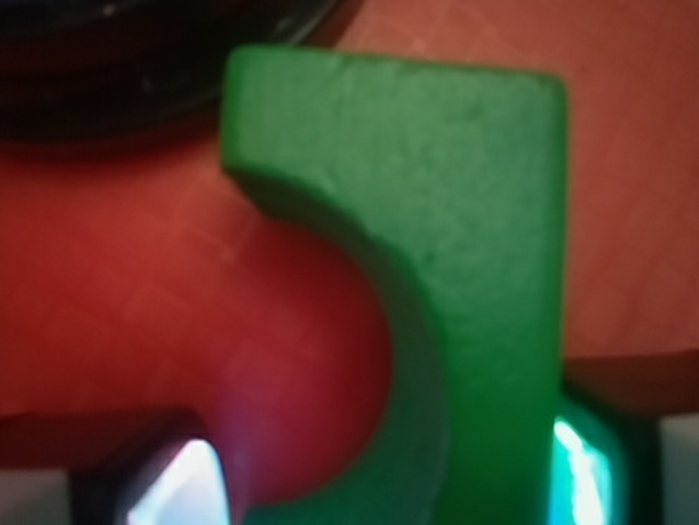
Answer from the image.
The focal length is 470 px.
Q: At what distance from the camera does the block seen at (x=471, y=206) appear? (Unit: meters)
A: 0.040 meters, roughly.
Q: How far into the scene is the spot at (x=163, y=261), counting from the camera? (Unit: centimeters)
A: Approximately 6.7 centimeters.
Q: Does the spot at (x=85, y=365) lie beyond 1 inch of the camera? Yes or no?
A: yes
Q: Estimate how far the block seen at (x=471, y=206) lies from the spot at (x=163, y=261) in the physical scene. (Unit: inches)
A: Around 1.8 inches.
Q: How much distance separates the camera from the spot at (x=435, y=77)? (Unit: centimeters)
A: Estimated at 4.0 centimeters.
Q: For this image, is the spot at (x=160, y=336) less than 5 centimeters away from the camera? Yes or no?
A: no
